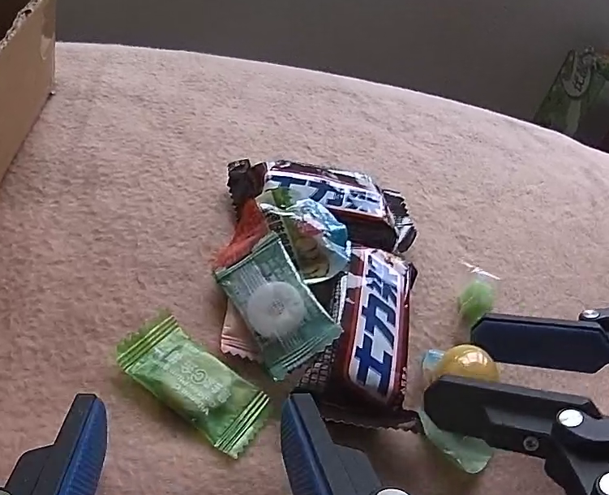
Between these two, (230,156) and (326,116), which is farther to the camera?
(326,116)

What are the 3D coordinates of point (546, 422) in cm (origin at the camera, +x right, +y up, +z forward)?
(7.1, -4.6, 12.3)

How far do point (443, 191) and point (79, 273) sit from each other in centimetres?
19.2

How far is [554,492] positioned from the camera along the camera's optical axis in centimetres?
15.5

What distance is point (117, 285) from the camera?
15.8 cm

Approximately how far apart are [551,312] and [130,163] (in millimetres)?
212

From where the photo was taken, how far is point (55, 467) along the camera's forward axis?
78 millimetres

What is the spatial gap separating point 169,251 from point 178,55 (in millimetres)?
163

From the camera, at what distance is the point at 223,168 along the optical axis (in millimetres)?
219

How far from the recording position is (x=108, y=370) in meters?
0.136

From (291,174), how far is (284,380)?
0.084 m

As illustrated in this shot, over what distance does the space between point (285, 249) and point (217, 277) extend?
0.083 feet

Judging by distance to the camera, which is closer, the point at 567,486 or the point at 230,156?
the point at 567,486

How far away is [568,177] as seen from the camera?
0.352 meters

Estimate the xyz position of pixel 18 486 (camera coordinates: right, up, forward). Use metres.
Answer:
(-0.050, -0.043, 0.071)

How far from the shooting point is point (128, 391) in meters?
0.134

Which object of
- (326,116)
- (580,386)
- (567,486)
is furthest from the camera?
(326,116)

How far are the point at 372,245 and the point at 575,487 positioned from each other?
0.122m

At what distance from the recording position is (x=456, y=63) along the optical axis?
0.844m

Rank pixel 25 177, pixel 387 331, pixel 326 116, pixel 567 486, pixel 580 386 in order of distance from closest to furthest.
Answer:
pixel 567 486 → pixel 387 331 → pixel 25 177 → pixel 580 386 → pixel 326 116

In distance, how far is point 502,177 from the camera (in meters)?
0.306

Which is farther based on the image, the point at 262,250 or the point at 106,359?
the point at 262,250

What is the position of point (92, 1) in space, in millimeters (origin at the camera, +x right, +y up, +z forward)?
(-283, 360, 606)
